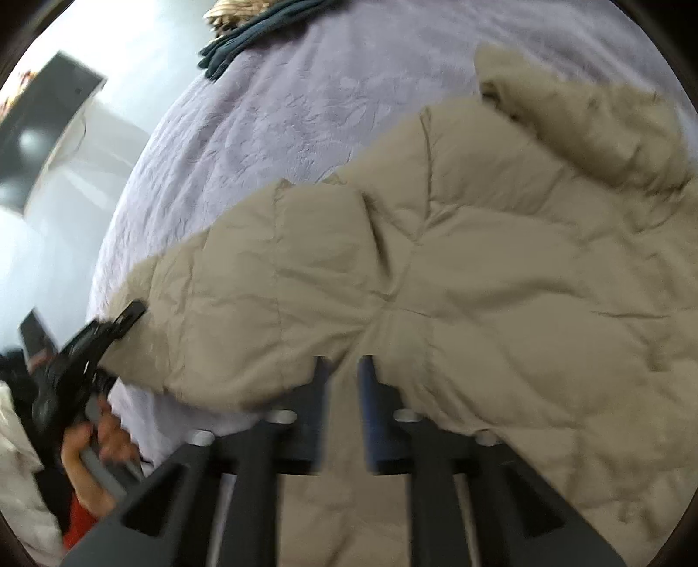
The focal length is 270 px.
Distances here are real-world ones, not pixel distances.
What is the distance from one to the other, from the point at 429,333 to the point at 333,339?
0.057m

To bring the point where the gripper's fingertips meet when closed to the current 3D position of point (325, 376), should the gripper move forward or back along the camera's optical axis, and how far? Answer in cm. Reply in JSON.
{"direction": "back", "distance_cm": 2.6}

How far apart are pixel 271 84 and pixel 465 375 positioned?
0.459 m

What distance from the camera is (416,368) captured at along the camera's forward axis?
0.463 feet

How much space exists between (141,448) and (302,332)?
33.3cm

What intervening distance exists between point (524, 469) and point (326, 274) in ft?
0.479

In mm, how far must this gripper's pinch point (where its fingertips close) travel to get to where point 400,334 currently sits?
42

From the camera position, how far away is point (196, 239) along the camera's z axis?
9.64 inches

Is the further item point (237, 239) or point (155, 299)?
point (155, 299)

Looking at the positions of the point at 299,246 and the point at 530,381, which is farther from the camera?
the point at 299,246

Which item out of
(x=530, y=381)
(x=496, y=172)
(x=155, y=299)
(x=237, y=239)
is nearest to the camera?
(x=530, y=381)

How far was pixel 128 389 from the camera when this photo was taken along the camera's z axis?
283mm

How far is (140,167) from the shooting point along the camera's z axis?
1.354ft

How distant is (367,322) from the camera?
0.521 feet

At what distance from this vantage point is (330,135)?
235 mm

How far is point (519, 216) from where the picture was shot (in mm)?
137

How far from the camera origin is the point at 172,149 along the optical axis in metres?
0.367

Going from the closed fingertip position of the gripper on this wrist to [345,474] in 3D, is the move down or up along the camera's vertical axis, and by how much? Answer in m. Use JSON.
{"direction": "down", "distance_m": 0.074}

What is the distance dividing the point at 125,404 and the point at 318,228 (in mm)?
390

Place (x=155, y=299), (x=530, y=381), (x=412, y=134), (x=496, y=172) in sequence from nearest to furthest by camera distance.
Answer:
(x=530, y=381) → (x=496, y=172) → (x=412, y=134) → (x=155, y=299)

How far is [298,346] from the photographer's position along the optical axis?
0.162m

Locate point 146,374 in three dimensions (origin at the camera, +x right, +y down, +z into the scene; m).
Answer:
(-0.199, 0.079, 0.213)

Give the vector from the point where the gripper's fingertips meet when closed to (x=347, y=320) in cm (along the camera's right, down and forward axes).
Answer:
(0.2, -2.2, 3.1)

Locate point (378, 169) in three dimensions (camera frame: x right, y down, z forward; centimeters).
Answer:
(2.7, -9.4, 18.0)

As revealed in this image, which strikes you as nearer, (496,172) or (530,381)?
(530,381)

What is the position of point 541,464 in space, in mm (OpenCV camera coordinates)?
(115, 96, 98)

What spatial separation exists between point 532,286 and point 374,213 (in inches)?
4.46
